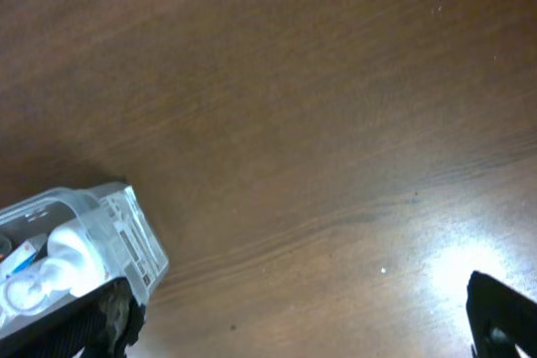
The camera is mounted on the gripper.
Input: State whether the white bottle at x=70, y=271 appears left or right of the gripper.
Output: Left!
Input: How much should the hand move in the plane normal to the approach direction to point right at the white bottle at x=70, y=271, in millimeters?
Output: You'd move 166 millimeters left and 95 millimeters down.
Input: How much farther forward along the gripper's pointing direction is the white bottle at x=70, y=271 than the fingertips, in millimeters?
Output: It's 118 millimeters.
